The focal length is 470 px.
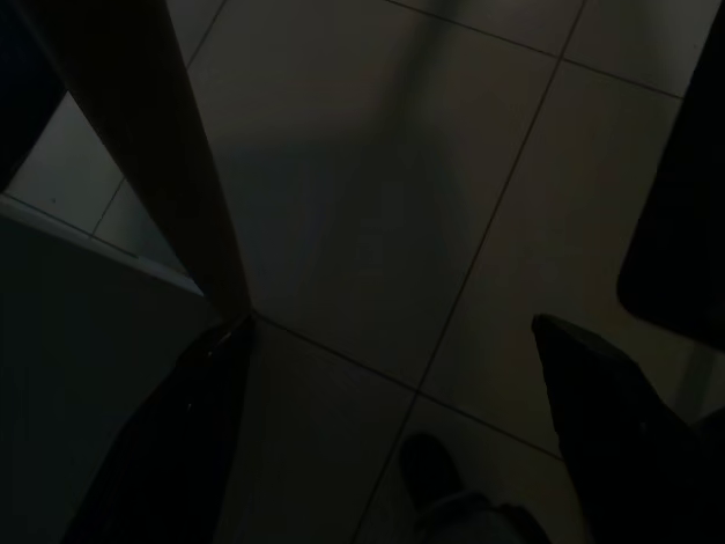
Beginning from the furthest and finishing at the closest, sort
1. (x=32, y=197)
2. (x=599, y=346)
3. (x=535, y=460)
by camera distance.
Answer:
(x=32, y=197), (x=535, y=460), (x=599, y=346)

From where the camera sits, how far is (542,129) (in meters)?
0.753

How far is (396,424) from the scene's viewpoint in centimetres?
66.9

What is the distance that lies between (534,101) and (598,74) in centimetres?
11.4

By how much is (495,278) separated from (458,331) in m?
0.098

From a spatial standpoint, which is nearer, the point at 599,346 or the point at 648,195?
the point at 599,346

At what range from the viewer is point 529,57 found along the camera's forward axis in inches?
30.84

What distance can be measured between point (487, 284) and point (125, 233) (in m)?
0.579

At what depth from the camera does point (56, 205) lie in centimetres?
78.9

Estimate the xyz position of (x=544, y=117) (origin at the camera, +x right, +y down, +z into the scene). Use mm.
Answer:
(291, -248, 757)

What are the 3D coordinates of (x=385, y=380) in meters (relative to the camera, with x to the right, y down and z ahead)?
(0.033, 0.156, 0.680)

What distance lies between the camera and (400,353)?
26.97 inches

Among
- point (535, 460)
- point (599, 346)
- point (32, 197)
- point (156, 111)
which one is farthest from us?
point (32, 197)

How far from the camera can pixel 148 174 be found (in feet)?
0.785

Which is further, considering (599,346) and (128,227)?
(128,227)

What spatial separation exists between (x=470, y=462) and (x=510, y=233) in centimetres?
33.7

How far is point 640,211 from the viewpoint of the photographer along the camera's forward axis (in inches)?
27.97

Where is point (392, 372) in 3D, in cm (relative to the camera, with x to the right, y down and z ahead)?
(4.3, 14.4, 68.1)

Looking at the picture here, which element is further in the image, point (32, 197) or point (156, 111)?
point (32, 197)

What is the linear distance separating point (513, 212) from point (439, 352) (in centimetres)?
24.4

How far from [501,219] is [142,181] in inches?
22.84

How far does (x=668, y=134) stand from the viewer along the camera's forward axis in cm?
73.3

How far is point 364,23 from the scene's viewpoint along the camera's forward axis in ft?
2.717
